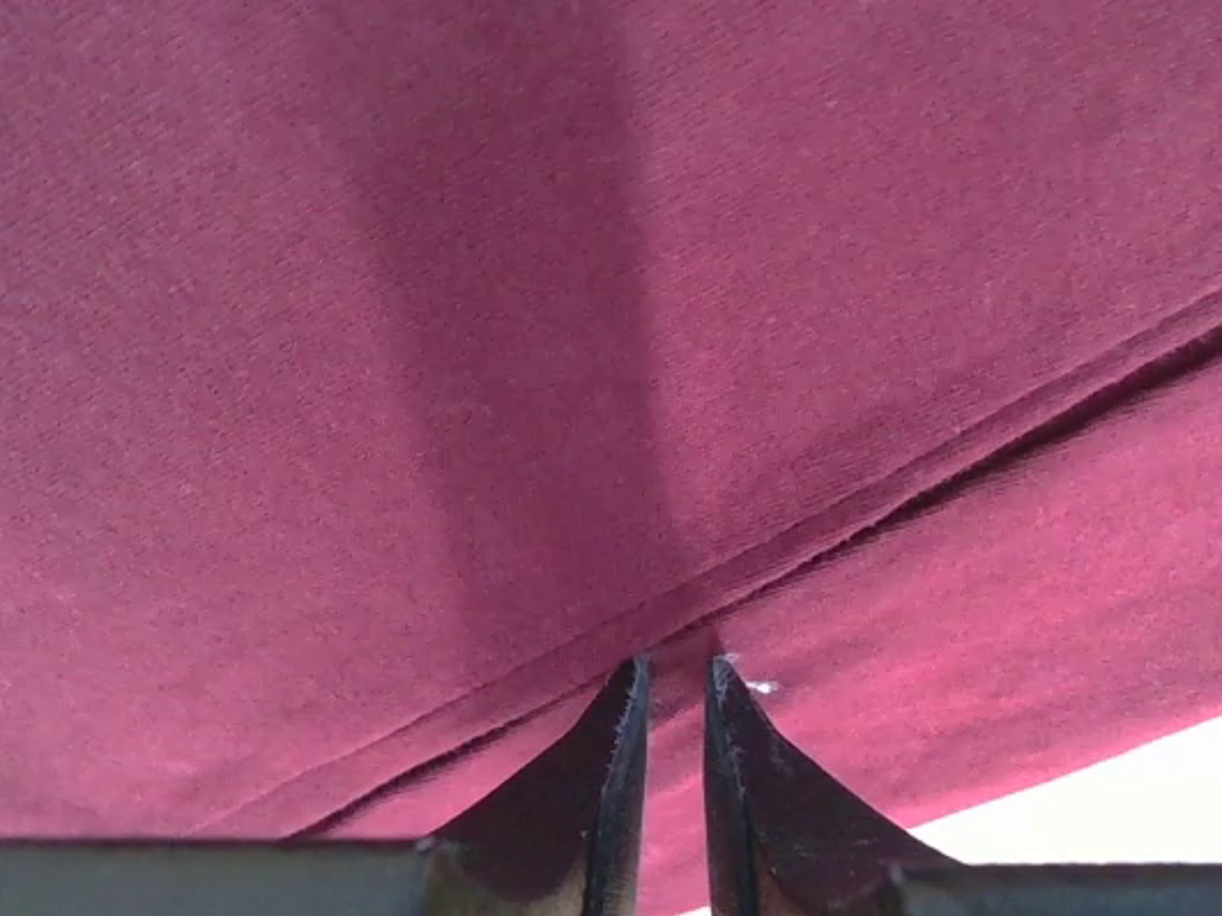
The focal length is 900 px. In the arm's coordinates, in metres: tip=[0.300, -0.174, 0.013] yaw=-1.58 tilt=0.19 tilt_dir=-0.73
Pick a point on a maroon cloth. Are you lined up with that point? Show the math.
Maroon cloth: pixel (406, 357)
Spot straight below the gripper: (673, 682)
Gap right in the image: about -0.031 m
Gap up in the image: about 0.065 m
Image right, in the arm's axes = (cos(yaw), sin(yaw)) = (cos(-1.58), sin(-1.58)) = (-0.009, -1.000)
Image up, in the arm's axes = (-sin(yaw), cos(yaw)) = (1.000, -0.009)
Move = gap right * image right + gap up * image up = -0.031 * (-0.009, -1.000) + 0.065 * (1.000, -0.009) = (0.065, 0.030) m
New position = tip + move = (0.300, -0.174) + (0.065, 0.030) = (0.365, -0.144) m
Length of the move = sqrt(0.065^2 + 0.030^2) = 0.072 m
Lined up (within 0.02 m)? 0.072 >= 0.02, so no
